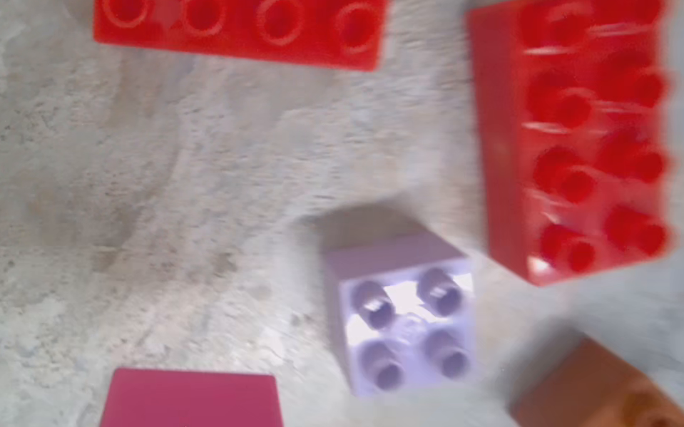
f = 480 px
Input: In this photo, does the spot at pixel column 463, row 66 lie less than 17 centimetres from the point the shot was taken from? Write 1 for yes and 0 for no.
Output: 1
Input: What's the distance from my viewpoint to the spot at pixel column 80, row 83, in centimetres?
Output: I'd say 10.8 centimetres.
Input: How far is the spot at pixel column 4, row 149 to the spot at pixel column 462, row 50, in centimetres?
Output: It's about 12.1 centimetres.
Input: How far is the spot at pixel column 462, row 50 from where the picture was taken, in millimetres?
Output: The camera is 135 millimetres from the spot at pixel column 462, row 50.
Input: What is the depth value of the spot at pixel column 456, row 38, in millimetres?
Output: 134 millimetres from the camera.
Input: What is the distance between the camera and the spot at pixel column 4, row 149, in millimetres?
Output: That's 106 millimetres.
